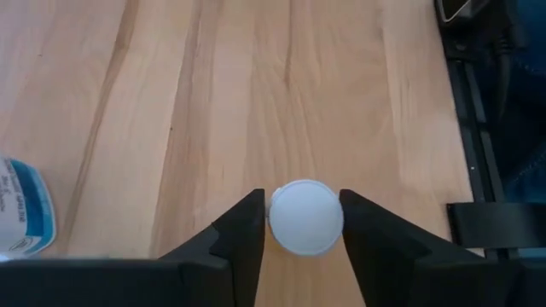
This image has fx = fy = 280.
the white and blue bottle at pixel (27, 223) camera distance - 5.0 in
